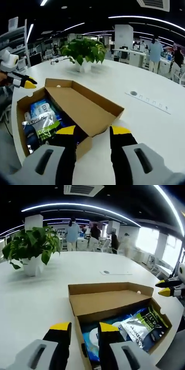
Operator: Which of these is closer to the viewer: the shoe box @ 111,304 or the potted plant @ 32,248? Answer in a sentence.
Robot: The shoe box is nearer the lens.
Operator: Tell me which of the spot at pixel 86,319 and the spot at pixel 126,285 sits nearer to the lens. Answer in a sentence.
Robot: The spot at pixel 86,319 is in front.
Operator: Report the depth value at the spot at pixel 128,330. [mm] Tell me briefly.
Robot: Depth: 164 millimeters.
Operator: Let me know the depth of the spot at pixel 150,260. [mm] Tell me briefly.
Robot: About 3671 millimeters from the camera.
